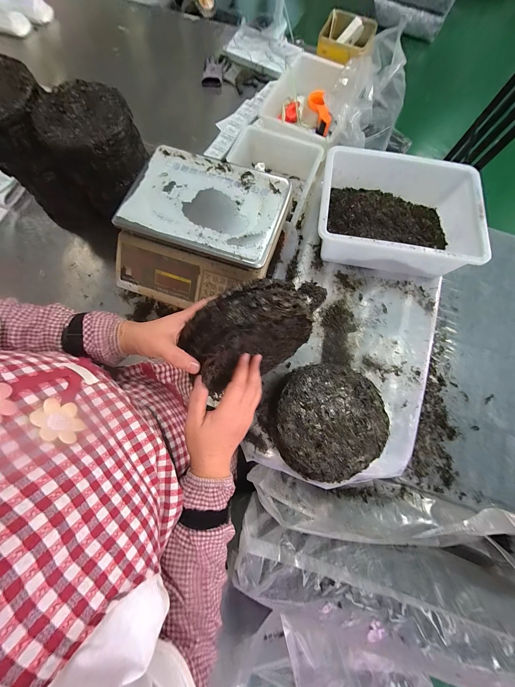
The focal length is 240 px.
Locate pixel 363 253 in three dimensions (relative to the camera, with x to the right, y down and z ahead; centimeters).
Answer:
(24.3, -20.7, 54.7)

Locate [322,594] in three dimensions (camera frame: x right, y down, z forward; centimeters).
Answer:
(12.5, 48.2, 45.9)

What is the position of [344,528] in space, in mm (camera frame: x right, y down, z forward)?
(187, 397, 513)

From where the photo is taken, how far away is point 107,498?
0.647 ft

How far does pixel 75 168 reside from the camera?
1.902 ft

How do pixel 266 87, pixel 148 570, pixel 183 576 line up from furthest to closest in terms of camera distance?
1. pixel 266 87
2. pixel 183 576
3. pixel 148 570

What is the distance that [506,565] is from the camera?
0.62 meters

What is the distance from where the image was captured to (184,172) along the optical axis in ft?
1.72

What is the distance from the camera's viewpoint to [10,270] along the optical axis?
76.7cm

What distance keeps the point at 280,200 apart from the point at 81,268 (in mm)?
663

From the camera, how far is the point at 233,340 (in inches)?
10.62

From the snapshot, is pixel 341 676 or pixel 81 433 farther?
pixel 341 676

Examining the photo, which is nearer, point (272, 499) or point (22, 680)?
point (22, 680)

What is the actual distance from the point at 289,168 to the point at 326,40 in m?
0.61

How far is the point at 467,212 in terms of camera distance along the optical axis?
1.878 feet

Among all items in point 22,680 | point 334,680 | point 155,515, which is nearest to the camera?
point 22,680

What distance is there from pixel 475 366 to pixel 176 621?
0.82 metres

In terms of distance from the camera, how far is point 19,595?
13.3cm

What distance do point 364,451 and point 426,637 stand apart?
38.3 cm

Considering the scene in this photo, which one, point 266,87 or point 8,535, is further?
point 266,87

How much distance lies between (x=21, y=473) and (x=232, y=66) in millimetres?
1559

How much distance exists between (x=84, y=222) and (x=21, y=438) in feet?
2.70

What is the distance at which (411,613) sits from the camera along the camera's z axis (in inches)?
18.06
